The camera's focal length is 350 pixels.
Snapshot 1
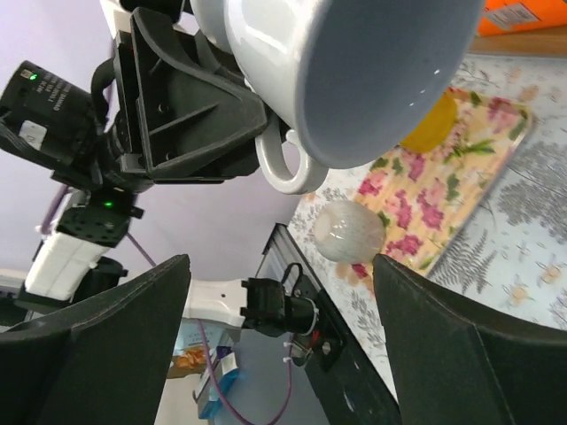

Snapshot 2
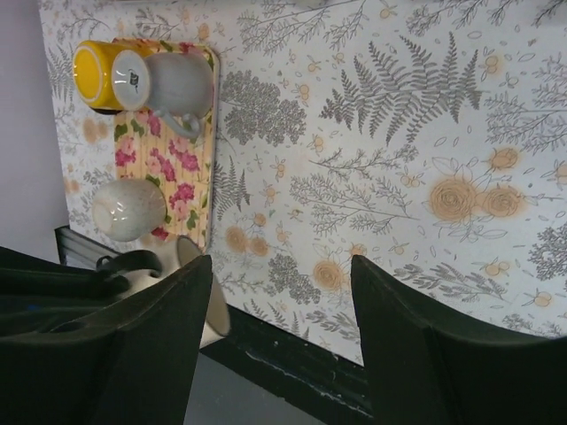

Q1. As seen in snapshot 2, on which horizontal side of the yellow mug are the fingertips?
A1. right

